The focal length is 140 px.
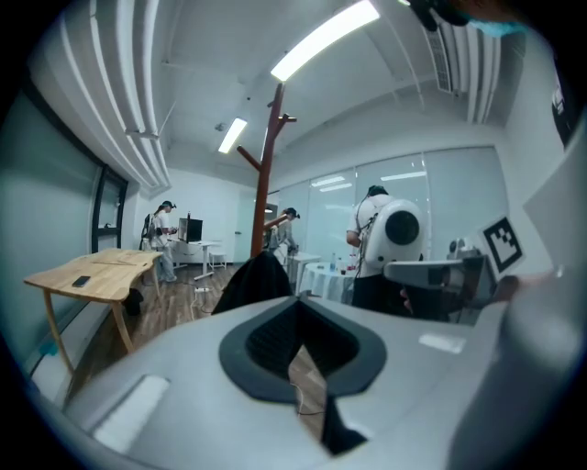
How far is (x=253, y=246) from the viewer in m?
0.392

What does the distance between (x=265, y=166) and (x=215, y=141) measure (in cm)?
404.8

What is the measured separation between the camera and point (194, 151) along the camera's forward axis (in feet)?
10.312

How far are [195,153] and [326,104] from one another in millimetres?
3639

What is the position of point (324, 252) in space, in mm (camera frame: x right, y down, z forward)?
(569, 414, 2642)

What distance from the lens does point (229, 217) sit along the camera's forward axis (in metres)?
3.940

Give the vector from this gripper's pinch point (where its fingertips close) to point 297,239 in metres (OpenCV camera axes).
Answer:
(0.054, 0.122, 3.114)

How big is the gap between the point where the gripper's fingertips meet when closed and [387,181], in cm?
246.1

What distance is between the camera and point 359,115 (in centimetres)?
221.1

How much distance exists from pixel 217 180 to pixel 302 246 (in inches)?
123.20

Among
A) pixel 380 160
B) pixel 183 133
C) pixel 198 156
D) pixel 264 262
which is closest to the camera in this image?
pixel 264 262

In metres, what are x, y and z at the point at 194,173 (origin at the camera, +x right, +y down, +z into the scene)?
(-2.804, -1.619, 3.227)

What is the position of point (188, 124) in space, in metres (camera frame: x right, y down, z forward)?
(-2.417, -2.439, 2.200)

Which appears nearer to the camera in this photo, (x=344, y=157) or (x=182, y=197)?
(x=344, y=157)

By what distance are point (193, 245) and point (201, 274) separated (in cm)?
85.8

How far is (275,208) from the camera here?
4264 mm

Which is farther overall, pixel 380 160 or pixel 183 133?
pixel 183 133

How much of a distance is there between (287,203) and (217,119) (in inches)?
102.52

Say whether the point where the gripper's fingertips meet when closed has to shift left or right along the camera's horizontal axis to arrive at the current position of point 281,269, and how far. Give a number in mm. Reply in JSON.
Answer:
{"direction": "left", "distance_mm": 44}

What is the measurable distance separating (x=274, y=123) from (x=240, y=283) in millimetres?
502

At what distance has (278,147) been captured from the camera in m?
3.507

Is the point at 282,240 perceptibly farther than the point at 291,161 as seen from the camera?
No

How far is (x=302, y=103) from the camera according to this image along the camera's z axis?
2.001 m

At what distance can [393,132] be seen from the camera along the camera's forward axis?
1784mm

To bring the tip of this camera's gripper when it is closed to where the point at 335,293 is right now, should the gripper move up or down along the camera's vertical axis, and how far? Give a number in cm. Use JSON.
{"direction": "down", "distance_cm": 64.1}

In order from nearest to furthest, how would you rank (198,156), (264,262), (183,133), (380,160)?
(264,262) → (380,160) → (183,133) → (198,156)

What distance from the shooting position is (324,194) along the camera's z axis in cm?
279.2
